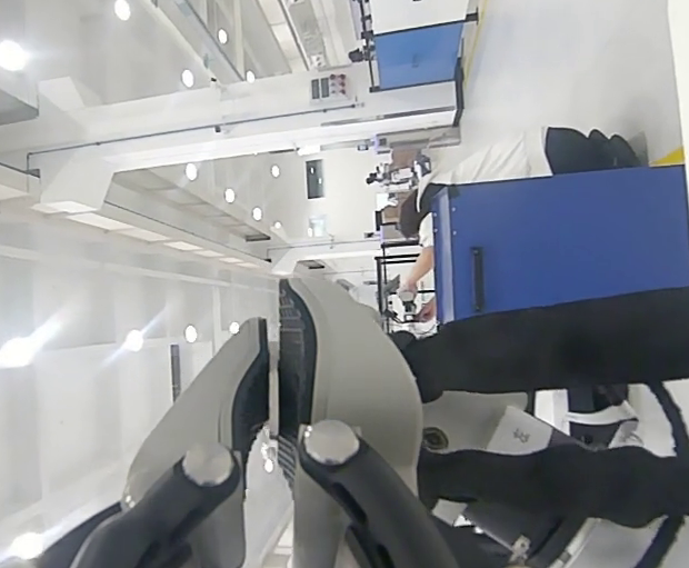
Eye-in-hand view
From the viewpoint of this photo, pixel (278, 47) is 822.0 cm away.
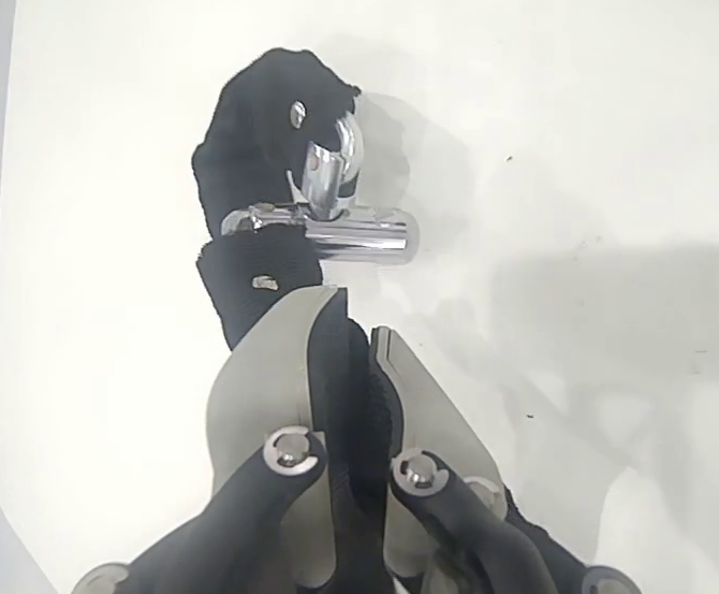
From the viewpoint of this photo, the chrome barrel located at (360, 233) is 17.0 cm away.
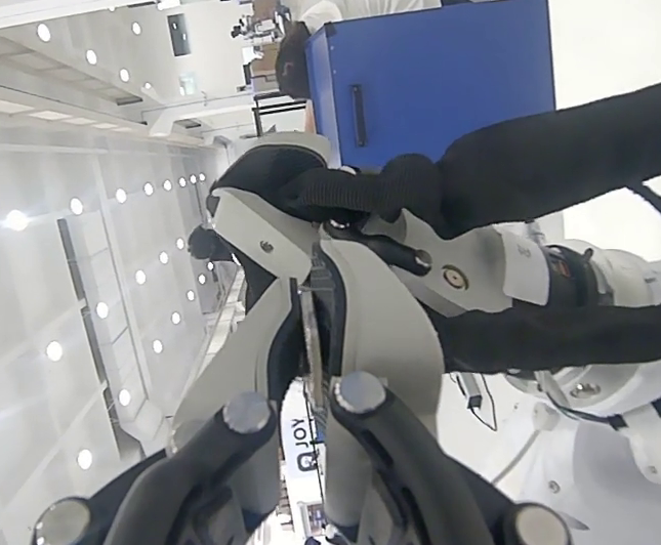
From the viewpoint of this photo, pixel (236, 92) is 715.2 cm away.
